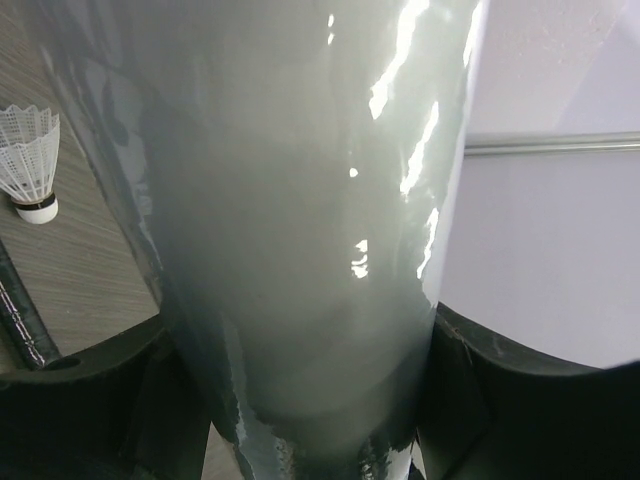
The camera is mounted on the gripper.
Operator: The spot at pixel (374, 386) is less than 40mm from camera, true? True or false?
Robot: false
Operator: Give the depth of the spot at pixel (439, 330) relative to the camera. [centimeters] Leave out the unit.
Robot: 9.3
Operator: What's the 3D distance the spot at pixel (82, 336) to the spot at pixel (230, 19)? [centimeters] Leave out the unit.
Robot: 37.5
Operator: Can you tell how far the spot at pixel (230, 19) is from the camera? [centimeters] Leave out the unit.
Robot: 4.8
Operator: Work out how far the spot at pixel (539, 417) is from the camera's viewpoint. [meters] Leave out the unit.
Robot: 0.053
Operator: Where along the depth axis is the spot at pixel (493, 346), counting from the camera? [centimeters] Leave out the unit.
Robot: 8.2
